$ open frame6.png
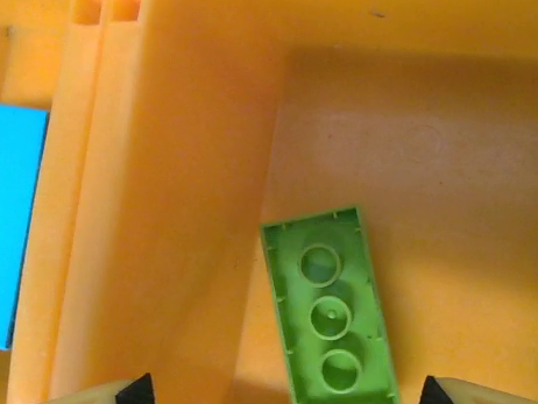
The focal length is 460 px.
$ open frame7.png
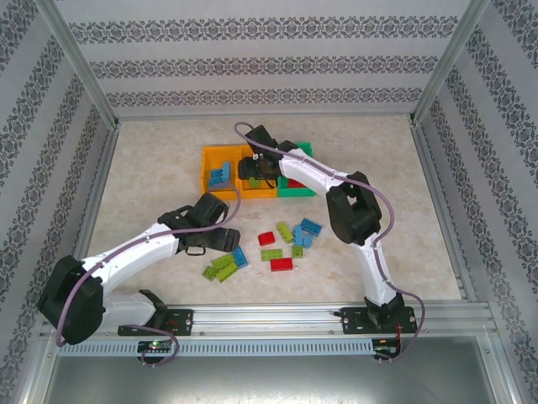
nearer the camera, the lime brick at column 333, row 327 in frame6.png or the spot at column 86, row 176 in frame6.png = spot at column 86, row 176 in frame6.png
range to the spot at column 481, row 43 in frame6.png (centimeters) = 14.2
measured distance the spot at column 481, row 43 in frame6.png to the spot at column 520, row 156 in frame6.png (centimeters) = 3.7
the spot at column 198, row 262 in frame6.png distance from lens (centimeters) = 12.8
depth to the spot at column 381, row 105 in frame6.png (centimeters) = 15.3
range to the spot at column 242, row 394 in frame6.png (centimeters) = 15.6
